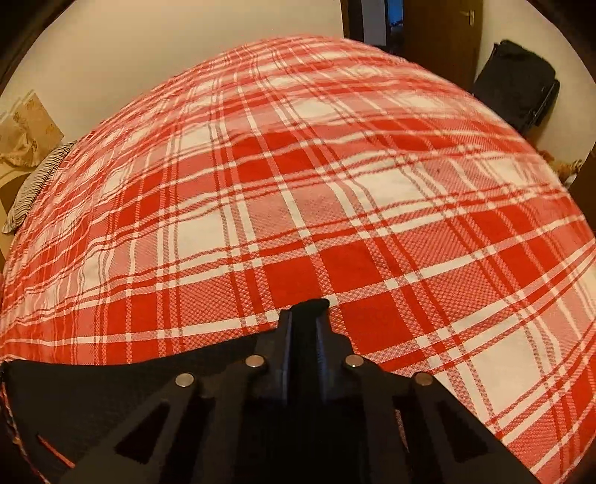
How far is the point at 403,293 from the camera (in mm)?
117

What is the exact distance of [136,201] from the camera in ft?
0.651

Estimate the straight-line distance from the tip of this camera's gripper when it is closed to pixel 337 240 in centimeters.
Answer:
5.3

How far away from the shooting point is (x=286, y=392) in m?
0.065

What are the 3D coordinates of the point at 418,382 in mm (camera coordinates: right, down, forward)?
(41, 43, 62)

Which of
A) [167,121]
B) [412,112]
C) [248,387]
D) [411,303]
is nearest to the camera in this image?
[248,387]

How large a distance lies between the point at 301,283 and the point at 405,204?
8.9 cm

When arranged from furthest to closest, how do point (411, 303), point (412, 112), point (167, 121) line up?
point (167, 121), point (412, 112), point (411, 303)

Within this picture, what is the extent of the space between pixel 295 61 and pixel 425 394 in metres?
0.557

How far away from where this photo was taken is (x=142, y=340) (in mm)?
126

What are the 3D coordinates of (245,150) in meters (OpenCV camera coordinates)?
(-0.052, -0.102, 0.201)

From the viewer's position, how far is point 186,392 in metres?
0.059

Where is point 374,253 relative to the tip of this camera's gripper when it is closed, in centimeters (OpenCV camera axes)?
(4.4, -3.8, 0.2)

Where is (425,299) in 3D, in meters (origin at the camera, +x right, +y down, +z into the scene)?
(0.071, 0.024, 0.113)

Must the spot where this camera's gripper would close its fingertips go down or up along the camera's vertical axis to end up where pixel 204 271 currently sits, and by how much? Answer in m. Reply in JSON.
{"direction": "up", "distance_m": 0.026}

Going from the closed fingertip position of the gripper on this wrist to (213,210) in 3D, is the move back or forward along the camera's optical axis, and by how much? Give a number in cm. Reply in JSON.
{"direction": "forward", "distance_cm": 3.8}

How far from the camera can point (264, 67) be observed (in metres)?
0.371

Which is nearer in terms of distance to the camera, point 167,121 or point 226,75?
point 167,121

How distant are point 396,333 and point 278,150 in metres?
0.175

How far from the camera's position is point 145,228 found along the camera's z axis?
0.174 meters

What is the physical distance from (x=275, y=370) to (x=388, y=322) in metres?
0.068

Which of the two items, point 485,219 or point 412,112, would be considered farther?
point 412,112

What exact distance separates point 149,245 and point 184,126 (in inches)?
8.44

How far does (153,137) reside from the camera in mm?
282

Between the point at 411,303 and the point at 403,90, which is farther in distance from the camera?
the point at 403,90

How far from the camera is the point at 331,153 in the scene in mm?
179

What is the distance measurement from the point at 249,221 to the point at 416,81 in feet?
1.199
